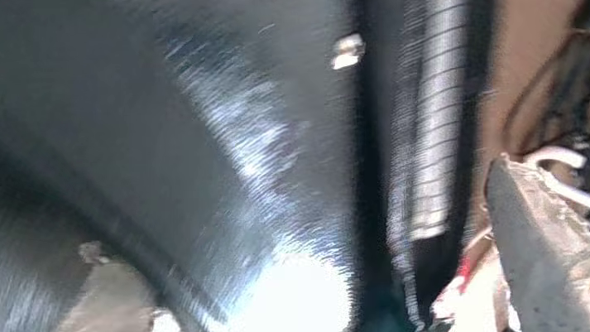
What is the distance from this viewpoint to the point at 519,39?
469 mm

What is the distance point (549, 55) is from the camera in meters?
0.502

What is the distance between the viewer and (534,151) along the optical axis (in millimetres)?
564

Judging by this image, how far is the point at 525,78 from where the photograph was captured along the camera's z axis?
1.644 feet

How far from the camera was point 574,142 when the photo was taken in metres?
0.593

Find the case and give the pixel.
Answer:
[116,99]
